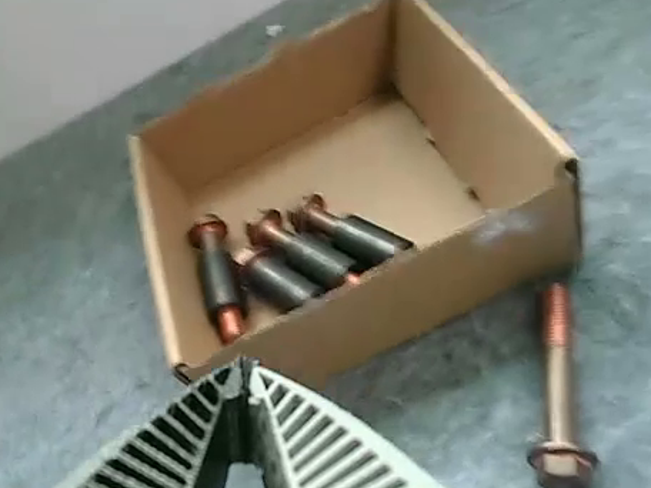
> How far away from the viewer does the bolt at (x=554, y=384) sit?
0.216 m
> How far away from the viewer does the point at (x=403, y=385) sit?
0.243 m
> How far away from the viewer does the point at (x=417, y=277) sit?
0.228 m
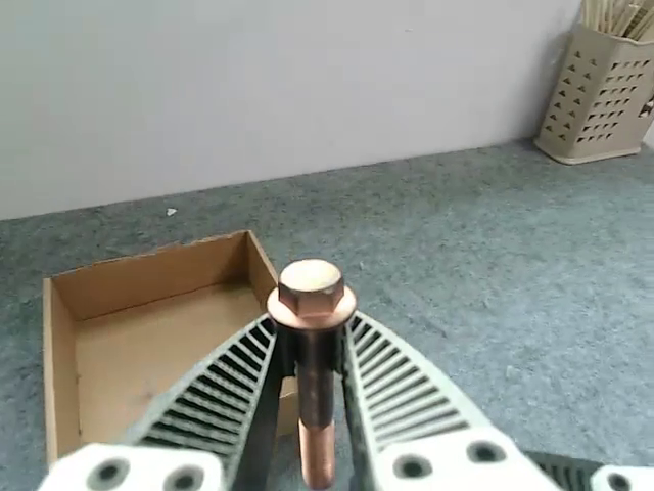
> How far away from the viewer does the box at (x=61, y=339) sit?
0.307 m
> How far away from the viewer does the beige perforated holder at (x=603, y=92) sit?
0.548 m
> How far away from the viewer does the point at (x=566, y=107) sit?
0.587 m
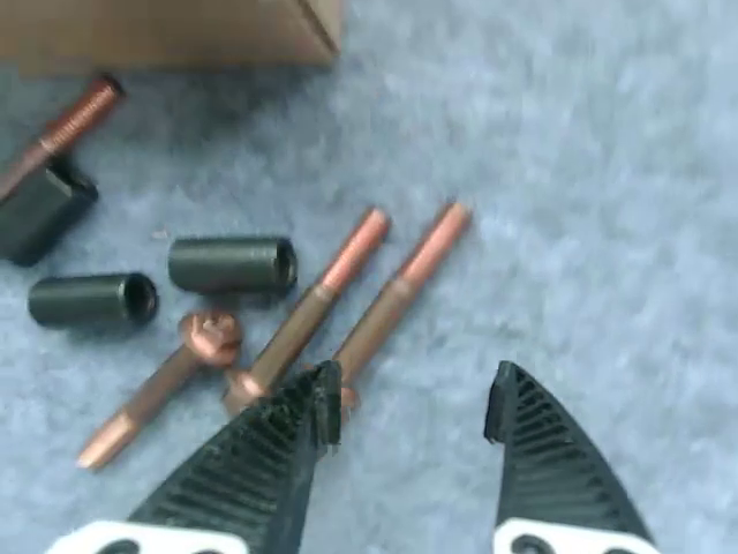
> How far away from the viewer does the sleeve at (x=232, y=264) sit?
0.148 m
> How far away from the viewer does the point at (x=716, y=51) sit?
0.137 m
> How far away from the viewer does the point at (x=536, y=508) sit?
0.080 m
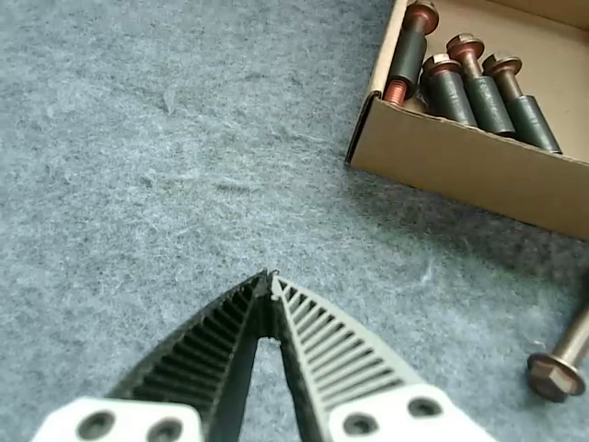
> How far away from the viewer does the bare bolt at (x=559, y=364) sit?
0.158 m
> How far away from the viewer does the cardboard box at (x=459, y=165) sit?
0.176 m
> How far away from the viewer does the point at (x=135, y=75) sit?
0.215 m
